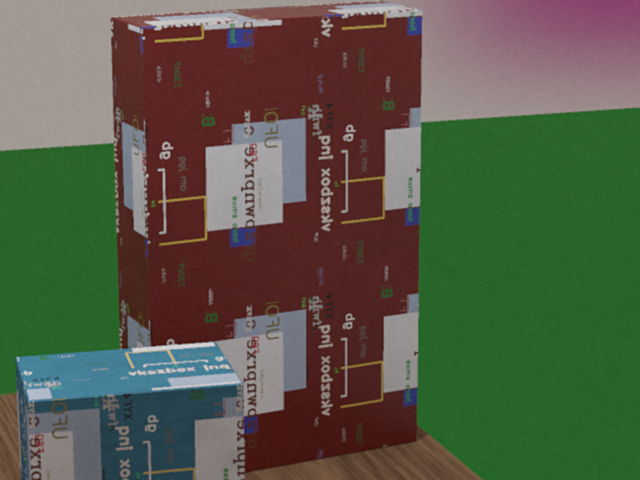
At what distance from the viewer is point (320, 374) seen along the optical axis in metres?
1.14

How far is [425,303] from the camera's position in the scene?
3884mm

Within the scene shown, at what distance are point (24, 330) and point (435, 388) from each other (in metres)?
0.89

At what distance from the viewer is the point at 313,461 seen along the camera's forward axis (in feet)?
3.77

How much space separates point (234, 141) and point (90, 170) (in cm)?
417.0

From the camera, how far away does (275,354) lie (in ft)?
3.68

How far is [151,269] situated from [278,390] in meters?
0.12

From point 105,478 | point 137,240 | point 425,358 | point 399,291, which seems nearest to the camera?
point 105,478

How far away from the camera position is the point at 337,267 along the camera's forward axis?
1.13 meters

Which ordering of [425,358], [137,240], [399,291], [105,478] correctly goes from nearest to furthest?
1. [105,478]
2. [137,240]
3. [399,291]
4. [425,358]

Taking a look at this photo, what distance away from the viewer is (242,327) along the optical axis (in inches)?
43.56

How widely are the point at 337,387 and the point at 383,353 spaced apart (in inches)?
1.47

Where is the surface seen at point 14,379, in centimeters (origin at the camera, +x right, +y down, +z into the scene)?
(-57.2, 26.1, 339.6)

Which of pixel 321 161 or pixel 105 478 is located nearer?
pixel 105 478

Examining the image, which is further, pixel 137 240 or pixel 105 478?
pixel 137 240

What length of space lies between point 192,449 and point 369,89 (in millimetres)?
356

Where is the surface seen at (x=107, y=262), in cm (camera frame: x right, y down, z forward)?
(-49.4, 5.2, 421.4)

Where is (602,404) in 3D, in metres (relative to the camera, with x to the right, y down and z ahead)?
(0.508, 0.296, 3.259)

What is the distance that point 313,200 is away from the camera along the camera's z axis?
110.9cm

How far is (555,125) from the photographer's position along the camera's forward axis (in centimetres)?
586.6

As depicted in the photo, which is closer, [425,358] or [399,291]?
[399,291]

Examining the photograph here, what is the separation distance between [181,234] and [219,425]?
0.27 metres

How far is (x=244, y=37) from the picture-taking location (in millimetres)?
1064
